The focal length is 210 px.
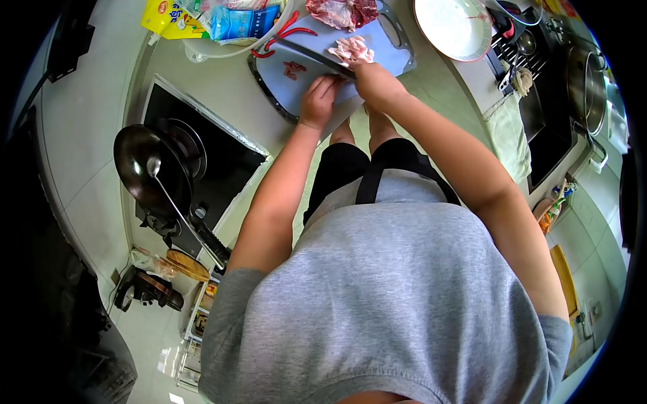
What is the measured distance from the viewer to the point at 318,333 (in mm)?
148

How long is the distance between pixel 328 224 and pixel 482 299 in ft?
0.558

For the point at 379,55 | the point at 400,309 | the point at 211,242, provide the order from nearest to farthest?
1. the point at 400,309
2. the point at 379,55
3. the point at 211,242

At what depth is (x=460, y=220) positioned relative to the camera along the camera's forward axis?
0.173 m

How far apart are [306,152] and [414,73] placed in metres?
1.011

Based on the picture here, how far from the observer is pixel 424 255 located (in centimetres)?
16.7

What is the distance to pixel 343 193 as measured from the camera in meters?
0.358

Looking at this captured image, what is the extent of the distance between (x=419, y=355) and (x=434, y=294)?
0.181 ft

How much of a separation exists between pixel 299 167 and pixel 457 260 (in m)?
0.313

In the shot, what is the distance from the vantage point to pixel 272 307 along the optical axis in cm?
16.6

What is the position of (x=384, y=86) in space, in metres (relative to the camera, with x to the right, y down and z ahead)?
(0.106, -0.186, 0.289)

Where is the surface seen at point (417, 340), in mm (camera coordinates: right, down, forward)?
(75, 108, 119)

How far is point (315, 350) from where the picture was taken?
14.0 centimetres

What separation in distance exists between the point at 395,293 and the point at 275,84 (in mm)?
455

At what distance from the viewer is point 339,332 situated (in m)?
0.144

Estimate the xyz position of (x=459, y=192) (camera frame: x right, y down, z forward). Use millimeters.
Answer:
(206, -12, 256)

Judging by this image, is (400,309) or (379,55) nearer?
(400,309)

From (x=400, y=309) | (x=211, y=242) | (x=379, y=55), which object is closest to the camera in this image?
(x=400, y=309)

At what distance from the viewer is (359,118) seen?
3.999ft

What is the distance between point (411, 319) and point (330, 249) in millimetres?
95

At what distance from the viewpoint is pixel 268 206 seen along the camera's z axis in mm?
350
